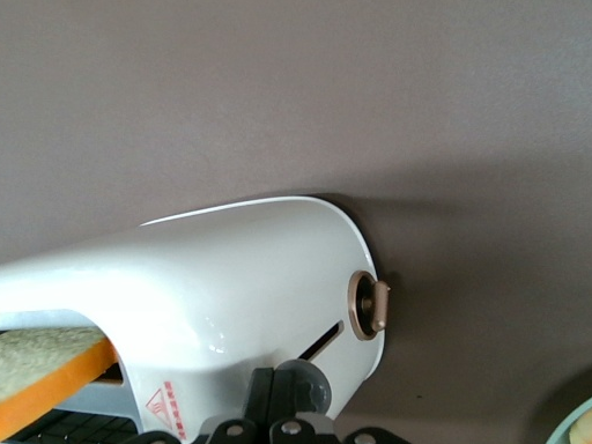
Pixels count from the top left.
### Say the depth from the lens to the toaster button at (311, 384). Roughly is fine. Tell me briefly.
16 centimeters from the camera.

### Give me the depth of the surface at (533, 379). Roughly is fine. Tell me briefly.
Maybe 26 centimeters.

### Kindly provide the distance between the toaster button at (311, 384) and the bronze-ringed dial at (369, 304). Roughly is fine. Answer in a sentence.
My estimate is 10 centimeters.

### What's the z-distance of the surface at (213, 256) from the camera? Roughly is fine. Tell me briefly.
Roughly 19 centimeters.

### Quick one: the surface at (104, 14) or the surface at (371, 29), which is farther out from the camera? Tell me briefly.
The surface at (104, 14), I'd say.

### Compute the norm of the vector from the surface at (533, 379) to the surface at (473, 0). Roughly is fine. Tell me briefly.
Looks like 22 centimeters.

